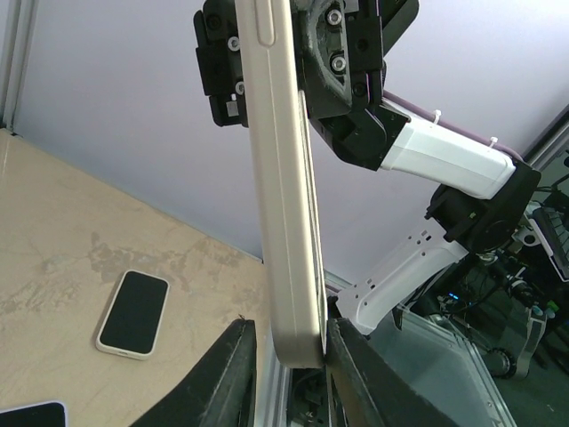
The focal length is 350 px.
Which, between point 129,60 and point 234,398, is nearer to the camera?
point 234,398

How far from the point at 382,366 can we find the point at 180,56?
0.744 m

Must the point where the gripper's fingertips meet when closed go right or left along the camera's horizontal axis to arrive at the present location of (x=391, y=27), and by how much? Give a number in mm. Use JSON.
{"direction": "right", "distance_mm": 80}

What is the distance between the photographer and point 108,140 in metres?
0.770

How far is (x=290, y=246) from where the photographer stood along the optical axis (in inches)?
3.17

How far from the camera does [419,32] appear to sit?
24.77 inches

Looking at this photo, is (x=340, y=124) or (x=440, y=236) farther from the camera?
(x=440, y=236)

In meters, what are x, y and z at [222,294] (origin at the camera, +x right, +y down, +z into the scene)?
(-0.118, 0.150, 0.649)

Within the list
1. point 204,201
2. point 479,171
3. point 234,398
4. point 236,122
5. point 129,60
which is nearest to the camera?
point 234,398

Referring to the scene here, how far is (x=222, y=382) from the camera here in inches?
2.42

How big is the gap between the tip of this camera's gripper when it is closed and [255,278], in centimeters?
65.1

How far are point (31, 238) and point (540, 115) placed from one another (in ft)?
3.102

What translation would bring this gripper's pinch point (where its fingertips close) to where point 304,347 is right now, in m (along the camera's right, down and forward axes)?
(0.003, -0.002, -0.012)

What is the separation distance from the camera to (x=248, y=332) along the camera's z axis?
0.281 feet

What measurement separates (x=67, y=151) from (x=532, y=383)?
3.367 meters

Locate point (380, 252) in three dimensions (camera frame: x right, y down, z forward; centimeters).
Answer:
(23.8, 9.4, 86.9)

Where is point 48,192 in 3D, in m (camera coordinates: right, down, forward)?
(-0.433, -0.040, 0.628)

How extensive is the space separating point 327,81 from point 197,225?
743 millimetres

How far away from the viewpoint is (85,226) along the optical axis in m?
0.610

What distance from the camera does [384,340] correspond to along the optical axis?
794mm

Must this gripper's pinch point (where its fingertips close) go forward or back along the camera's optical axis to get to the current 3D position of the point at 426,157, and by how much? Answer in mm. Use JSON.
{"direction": "forward", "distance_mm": 253}

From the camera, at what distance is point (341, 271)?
0.905 meters

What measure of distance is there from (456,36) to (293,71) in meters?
0.698

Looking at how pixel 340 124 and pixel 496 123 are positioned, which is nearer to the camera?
pixel 340 124

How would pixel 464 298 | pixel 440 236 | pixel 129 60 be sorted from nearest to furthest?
pixel 440 236 < pixel 129 60 < pixel 464 298

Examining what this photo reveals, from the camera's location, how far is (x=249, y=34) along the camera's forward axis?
7.8 centimetres

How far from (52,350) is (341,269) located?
2.121ft
